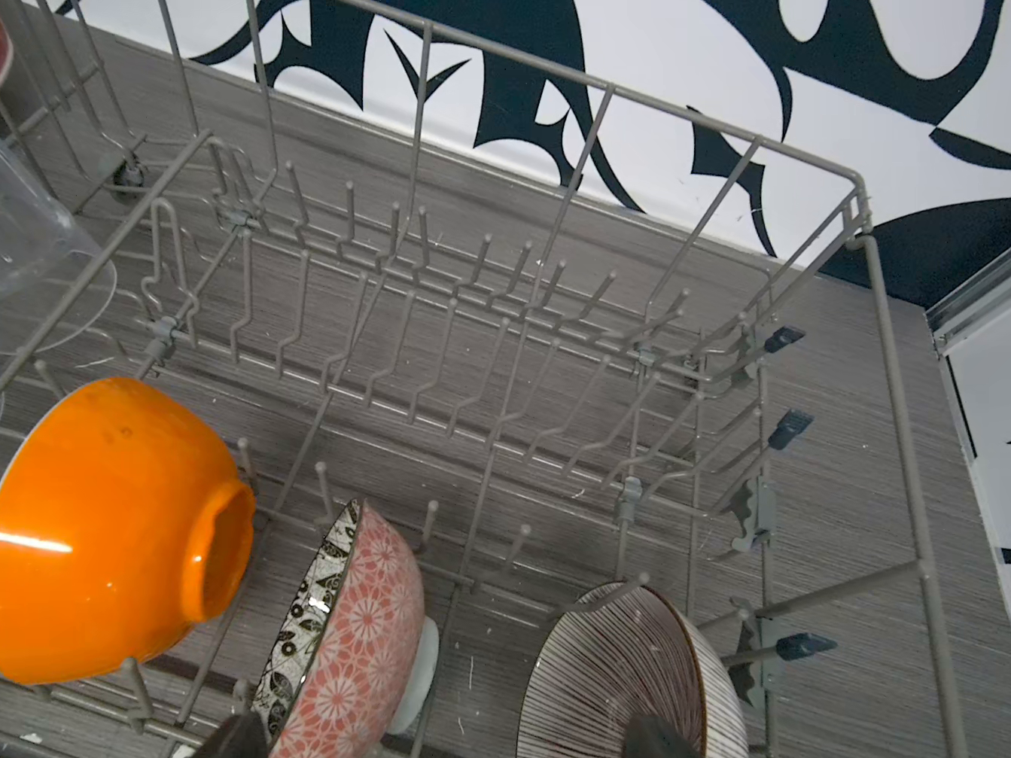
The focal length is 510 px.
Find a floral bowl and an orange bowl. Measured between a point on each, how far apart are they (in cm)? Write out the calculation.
Floral bowl: at (344, 650), depth ≈ 16.6 cm
Orange bowl: at (114, 547), depth ≈ 16.8 cm
Offset in the image plane ≈ 8.3 cm
Depth offset = 16.8 − 16.6 = 0.2 cm
Total distance = √(offset in the image plane² + depth offset²) = √(8.3² + 0.2²) = 8.3 cm
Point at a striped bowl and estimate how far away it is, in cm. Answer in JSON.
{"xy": [625, 660], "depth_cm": 22.3}
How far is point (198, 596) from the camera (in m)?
0.190
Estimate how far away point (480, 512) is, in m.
0.331
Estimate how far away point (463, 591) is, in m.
0.309
